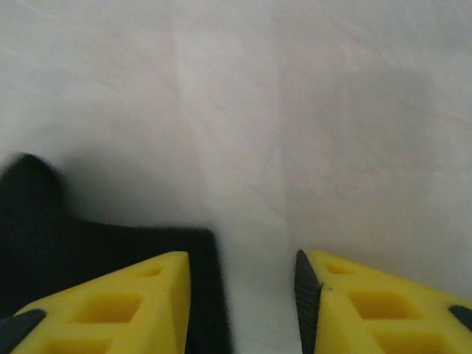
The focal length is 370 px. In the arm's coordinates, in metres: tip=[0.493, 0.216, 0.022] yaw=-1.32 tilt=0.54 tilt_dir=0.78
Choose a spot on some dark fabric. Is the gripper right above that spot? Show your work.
Dark fabric: at (16, 250)
Where the gripper would land: (251, 261)
Error right in the picture: about -0.065 m
Error up in the picture: about 0.002 m
Picture right, in the arm's axes = (cos(yaw), sin(yaw)) = (cos(-1.32), sin(-1.32)) = (0.248, -0.969)
Picture up, in the arm's axes = (-sin(yaw), cos(yaw)) = (0.969, 0.248)
Move = error right * picture right + error up * picture up = -0.065 * (0.248, -0.969) + 0.002 * (0.969, 0.248) = (-0.014, 0.063) m
Target = tip + move = (0.493, 0.216) + (-0.014, 0.063) = (0.479, 0.279) m
Length of the move = sqrt((-0.014)^2 + 0.063^2) = 0.065 m
Lined up (within 0.02 m)? 0.065 >= 0.02, so no
